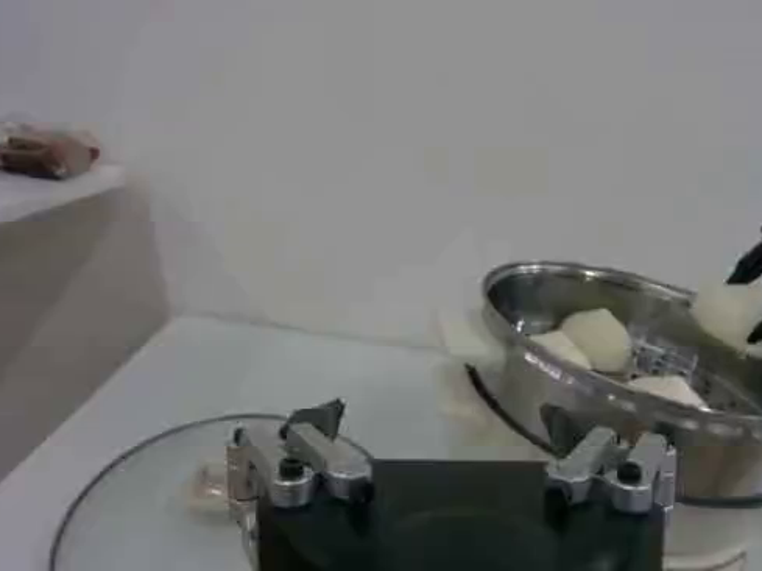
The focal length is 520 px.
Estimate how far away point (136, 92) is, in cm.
66.9
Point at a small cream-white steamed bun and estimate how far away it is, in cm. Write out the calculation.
Pixel: (596, 331)
Endpoints: (580, 313), (626, 368)
Size in the image = √((626 - 580)² + (368 - 313)²) = 72 px
Physical size ≈ 6.9 cm
Distance from the camera = focal length × physical size / size in the image = 520 × 6.9 / 72 = 49.8 cm
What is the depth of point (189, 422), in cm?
56.5
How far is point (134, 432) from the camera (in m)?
0.537
